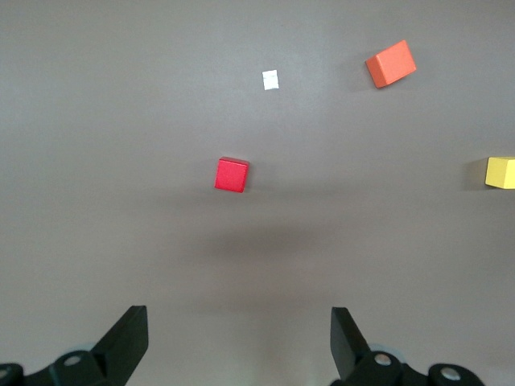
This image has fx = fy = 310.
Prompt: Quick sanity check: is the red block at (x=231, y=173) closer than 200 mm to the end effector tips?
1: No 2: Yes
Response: 1

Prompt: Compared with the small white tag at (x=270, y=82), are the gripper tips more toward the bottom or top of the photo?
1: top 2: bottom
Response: 2

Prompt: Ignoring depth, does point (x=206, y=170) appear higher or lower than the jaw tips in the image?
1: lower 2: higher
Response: 2

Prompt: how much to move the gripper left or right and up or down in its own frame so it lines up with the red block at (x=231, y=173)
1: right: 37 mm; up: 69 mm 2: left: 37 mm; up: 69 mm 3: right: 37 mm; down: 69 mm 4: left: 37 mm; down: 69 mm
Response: 2

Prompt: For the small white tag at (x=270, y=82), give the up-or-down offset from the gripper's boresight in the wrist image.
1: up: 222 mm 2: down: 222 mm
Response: 1

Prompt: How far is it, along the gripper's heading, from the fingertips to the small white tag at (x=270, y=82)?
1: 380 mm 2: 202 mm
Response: 1

